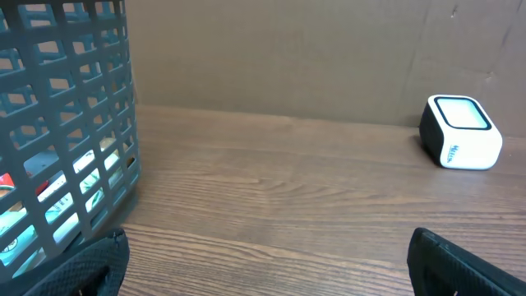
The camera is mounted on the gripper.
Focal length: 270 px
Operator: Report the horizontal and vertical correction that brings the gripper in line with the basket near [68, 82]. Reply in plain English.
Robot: To aim the arm at the basket, jog it 6.1 inches to the left and 1.0 inches up.
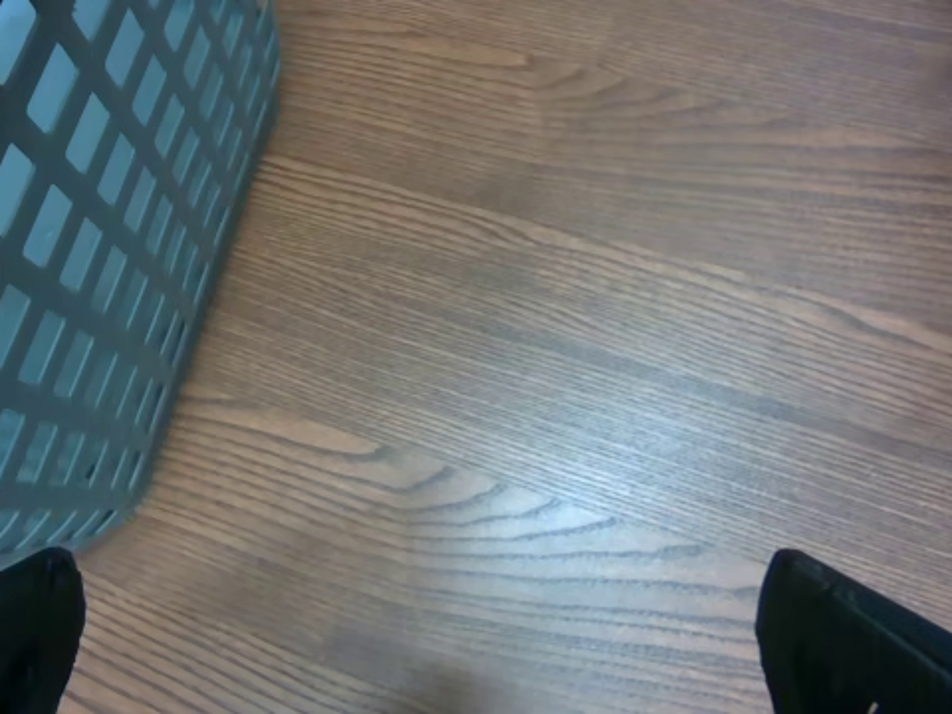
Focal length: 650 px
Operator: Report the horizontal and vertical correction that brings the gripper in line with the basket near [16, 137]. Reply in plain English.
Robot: To aim the arm at the basket, jog it 4.4 inches to the left and 1.9 inches up.
